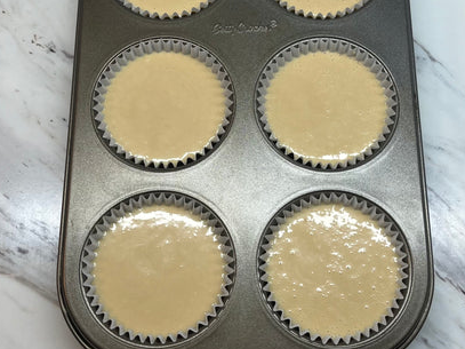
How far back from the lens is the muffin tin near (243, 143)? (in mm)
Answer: approx. 537 mm
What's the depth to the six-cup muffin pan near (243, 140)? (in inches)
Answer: approx. 21.2 in
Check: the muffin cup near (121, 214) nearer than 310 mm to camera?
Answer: nope
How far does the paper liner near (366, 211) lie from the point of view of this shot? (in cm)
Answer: approx. 52.7 cm
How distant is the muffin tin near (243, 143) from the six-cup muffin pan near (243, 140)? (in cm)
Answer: approx. 0.2 cm
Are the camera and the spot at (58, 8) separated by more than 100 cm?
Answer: nope
